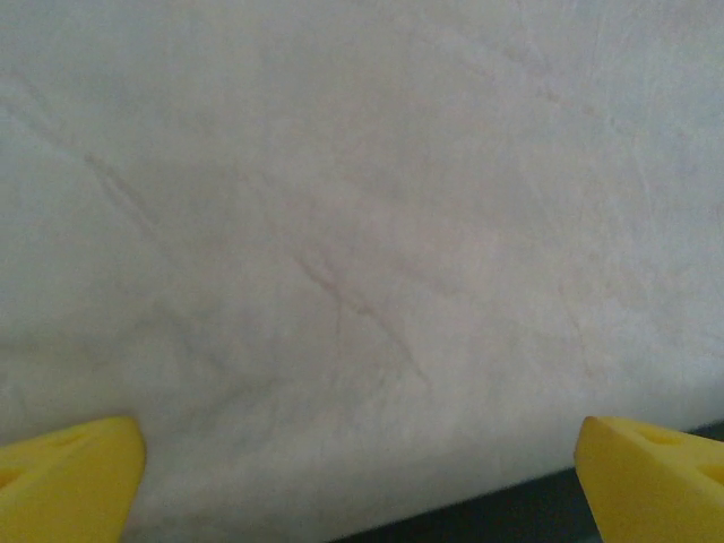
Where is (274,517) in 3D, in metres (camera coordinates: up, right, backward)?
(-0.060, -0.020, -0.108)

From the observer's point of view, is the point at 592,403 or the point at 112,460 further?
the point at 592,403

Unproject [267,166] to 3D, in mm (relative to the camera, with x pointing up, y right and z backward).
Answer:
(23, -19, -98)

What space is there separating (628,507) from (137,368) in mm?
97

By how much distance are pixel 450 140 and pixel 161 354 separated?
0.086 m

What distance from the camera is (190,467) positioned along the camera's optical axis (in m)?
0.099

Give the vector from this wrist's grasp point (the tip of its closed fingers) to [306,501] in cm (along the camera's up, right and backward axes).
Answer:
(-2.2, -1.3, -1.8)

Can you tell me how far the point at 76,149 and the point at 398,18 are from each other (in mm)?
77

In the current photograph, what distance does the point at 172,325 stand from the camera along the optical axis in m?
0.094

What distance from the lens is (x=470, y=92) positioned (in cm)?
11.5

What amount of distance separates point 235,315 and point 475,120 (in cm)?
7.9

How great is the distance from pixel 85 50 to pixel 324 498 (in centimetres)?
11.2

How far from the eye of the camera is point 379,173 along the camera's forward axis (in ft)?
0.355

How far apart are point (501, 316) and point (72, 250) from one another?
0.352 feet

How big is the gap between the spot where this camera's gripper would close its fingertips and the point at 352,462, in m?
0.026

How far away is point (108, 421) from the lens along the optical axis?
0.086 meters

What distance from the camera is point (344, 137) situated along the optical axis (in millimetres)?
104

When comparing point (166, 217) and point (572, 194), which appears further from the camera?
point (572, 194)

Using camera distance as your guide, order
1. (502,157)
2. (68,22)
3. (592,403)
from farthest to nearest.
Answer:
(592,403), (502,157), (68,22)

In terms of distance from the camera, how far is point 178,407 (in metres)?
0.096

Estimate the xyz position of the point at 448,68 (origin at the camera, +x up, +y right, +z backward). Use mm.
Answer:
(52, 24, -112)

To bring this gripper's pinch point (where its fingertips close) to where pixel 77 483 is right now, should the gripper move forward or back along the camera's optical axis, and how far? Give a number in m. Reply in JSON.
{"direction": "back", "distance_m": 0.020}

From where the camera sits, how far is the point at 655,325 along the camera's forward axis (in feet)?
0.509

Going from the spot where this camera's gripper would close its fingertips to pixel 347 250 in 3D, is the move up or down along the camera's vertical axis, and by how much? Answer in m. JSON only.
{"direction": "up", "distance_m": 0.041}

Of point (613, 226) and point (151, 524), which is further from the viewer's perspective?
point (613, 226)

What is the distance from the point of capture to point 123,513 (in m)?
0.087

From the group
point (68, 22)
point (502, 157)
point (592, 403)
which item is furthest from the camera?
point (592, 403)
